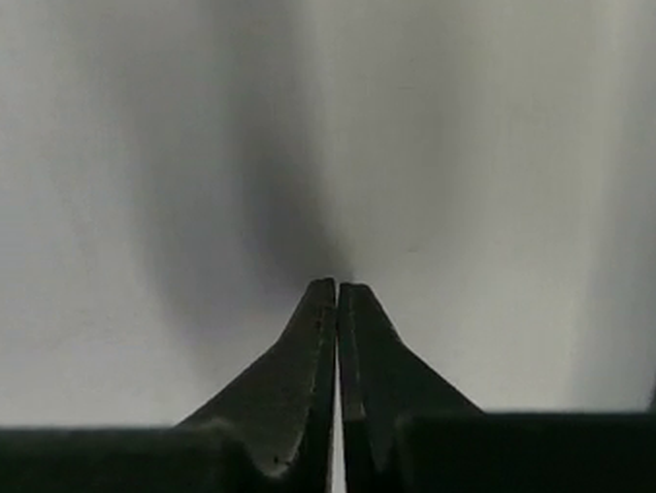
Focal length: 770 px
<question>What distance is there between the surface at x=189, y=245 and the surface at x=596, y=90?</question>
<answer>about 3.1 inches</answer>
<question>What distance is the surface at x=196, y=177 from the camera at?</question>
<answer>about 5.0 inches</answer>
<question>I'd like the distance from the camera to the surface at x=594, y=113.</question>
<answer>about 5.6 inches</answer>
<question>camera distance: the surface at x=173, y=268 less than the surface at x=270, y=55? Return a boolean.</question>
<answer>false</answer>
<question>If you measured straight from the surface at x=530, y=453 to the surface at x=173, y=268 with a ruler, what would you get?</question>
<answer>about 4.4 inches</answer>
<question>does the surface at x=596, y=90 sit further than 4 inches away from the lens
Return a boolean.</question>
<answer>true</answer>
